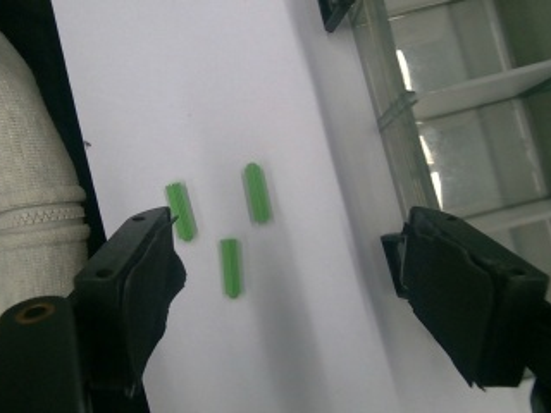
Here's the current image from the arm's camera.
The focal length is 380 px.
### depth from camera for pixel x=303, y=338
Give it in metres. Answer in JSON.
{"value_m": 0.163}

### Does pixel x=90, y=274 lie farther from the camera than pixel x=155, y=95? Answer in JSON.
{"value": false}

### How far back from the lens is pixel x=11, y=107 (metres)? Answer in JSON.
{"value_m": 0.179}

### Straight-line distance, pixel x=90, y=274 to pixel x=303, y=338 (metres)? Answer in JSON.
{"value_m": 0.117}

